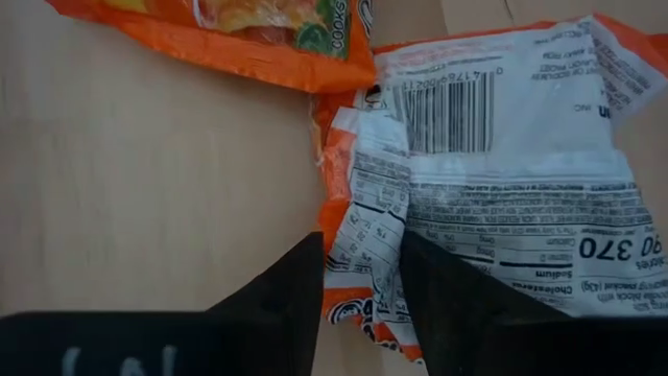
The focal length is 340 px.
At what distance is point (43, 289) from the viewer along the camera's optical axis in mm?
122

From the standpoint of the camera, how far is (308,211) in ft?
0.41

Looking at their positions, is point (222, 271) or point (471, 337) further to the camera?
point (222, 271)

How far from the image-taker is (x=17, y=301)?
0.12 meters

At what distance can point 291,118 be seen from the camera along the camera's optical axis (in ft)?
0.42

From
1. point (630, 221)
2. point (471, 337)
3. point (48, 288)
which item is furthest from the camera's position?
point (48, 288)

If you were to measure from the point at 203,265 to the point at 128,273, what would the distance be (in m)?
0.03

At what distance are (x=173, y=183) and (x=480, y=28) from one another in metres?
0.13

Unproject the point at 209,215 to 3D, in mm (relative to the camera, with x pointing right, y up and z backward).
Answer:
(-47, -9, -125)

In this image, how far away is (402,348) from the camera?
0.10 m

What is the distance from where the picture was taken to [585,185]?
0.09 metres

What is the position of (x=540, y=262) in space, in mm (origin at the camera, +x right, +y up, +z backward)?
(53, -19, -87)

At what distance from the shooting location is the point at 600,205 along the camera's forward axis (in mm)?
84

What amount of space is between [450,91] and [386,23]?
0.175ft

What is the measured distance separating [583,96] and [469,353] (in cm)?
7.0

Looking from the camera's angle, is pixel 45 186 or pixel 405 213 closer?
pixel 405 213

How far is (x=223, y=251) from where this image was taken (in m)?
0.12

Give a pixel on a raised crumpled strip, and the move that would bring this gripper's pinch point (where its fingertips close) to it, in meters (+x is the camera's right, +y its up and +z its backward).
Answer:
[361,235], offset (-0.003, 0.006, 0.013)
